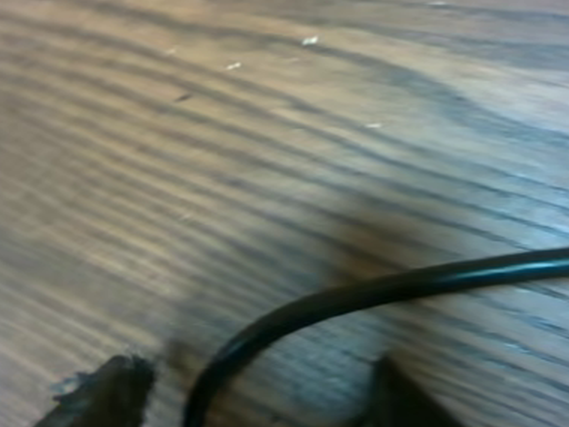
What's the camera depth reading for the spot at pixel (373,77)?
(A) 0.065 m
(B) 0.110 m
(C) 0.038 m
(D) 0.023 m
-> B
Checking: how far is the spot at pixel (289,315) from my camera right now?
(A) 0.107 m
(B) 0.059 m
-> A
What distance is the spot at pixel (475,228) from the camera at?
(A) 0.101 m
(B) 0.068 m
-> A
For this image, is the spot at pixel (300,250) less than 0.24 m away from the camera?
(A) Yes
(B) No
-> A
Quick one: depth of the spot at pixel (129,319)?
(A) 0.022 m
(B) 0.067 m
(C) 0.038 m
(D) 0.116 m
-> D
depth of the spot at pixel (551,264)
(A) 0.096 m
(B) 0.284 m
(C) 0.165 m
(D) 0.056 m
-> A
How much distance separates the camera from the spot at pixel (331,406)?
(A) 0.195 m
(B) 0.053 m
(C) 0.102 m
-> C
